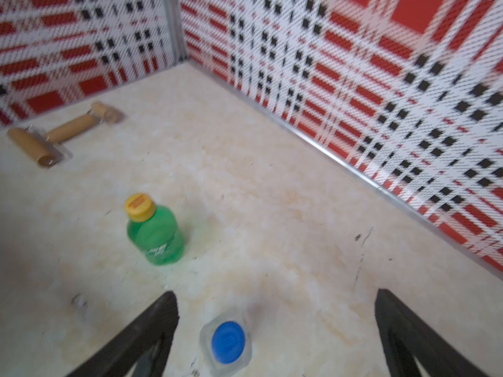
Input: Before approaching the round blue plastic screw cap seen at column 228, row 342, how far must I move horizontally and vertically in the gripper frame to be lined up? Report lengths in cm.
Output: 4.9 to the left, 13.1 down
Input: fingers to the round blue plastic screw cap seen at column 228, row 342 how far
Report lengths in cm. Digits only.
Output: 15.1
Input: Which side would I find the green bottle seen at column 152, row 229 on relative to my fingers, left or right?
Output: left
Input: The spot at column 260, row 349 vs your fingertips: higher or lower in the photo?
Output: lower
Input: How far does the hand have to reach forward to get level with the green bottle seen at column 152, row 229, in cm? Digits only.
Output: 16.6
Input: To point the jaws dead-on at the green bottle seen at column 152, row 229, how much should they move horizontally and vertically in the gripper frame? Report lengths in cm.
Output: 17.0 to the left, 8.9 down
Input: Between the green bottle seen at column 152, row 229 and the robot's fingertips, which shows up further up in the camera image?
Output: the green bottle seen at column 152, row 229
